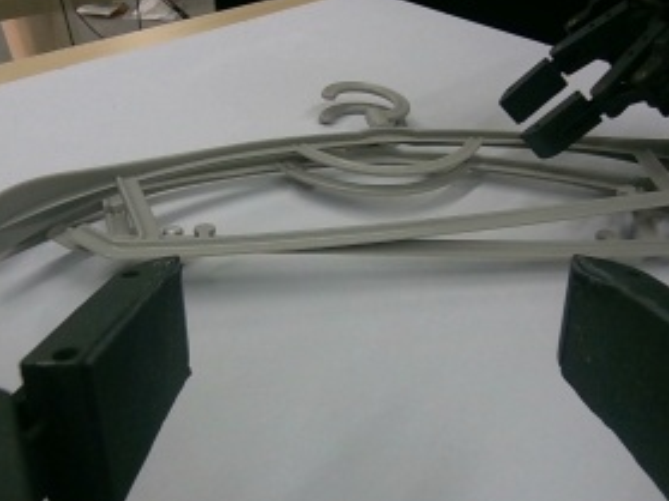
Question: Point (3, 41) is how far from point (89, 157)?
(a) 192.3 cm
(b) 109.8 cm
Answer: (a)

Question: How far is point (3, 41) from me, looking through this camera?
(a) 93.2 cm
(b) 47.7 cm
(c) 182.2 cm
(d) 24.4 cm
Answer: (c)

Question: What is the depth value of point (437, 447)?
(a) 85.8 cm
(b) 41.4 cm
(c) 20.0 cm
(d) 177.7 cm
Answer: (c)

